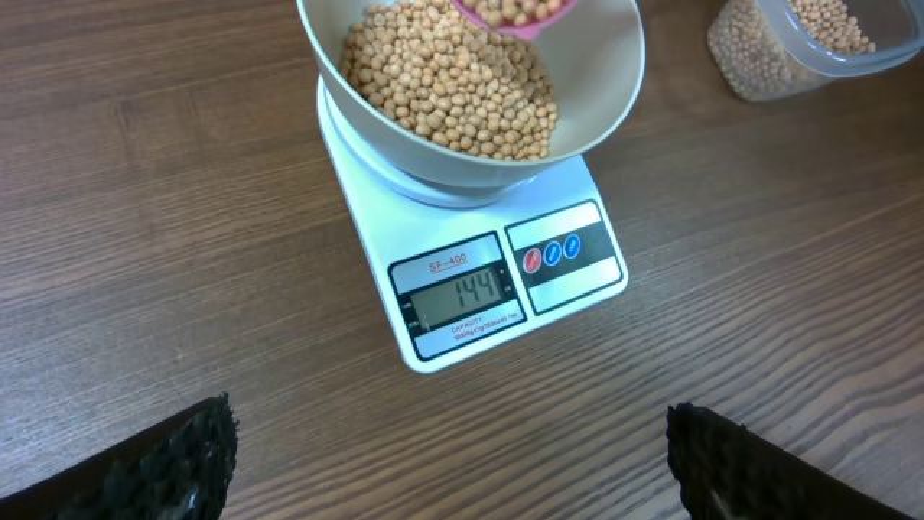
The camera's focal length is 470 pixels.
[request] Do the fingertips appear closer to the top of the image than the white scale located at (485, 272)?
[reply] no
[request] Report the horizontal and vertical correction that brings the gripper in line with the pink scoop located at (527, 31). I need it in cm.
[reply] 3.0 centimetres to the right, then 7.3 centimetres up
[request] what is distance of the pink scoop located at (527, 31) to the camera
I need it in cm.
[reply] 21.6 centimetres
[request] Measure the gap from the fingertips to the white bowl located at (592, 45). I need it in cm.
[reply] 23.8 centimetres
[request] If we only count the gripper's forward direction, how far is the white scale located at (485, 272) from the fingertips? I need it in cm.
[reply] 16.7 centimetres
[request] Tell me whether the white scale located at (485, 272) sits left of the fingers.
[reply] no
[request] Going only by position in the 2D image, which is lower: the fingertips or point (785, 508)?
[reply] point (785, 508)
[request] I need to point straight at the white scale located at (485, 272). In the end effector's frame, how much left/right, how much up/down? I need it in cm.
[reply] 1.3 centimetres to the right, then 5.1 centimetres down
